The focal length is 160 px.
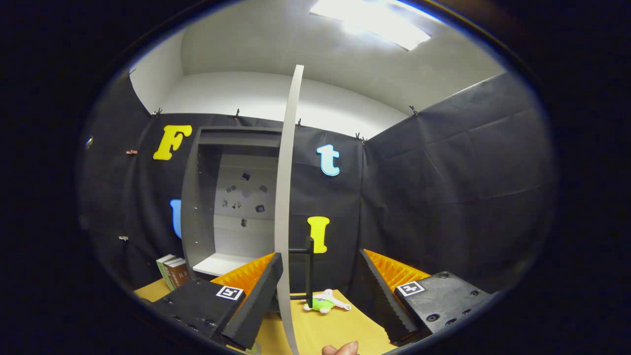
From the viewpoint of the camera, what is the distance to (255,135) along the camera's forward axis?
278 millimetres

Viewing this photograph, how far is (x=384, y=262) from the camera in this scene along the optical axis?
10.3 centimetres

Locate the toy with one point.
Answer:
[323,301]

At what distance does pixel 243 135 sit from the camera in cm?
27.2

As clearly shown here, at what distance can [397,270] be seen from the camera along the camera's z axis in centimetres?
8.7

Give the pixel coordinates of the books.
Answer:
(173, 271)

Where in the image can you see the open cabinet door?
(283, 206)

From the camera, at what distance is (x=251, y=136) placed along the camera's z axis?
10.85 inches

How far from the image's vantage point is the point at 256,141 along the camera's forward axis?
27.6 cm

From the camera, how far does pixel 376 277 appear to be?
0.084 metres

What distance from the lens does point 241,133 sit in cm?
27.1
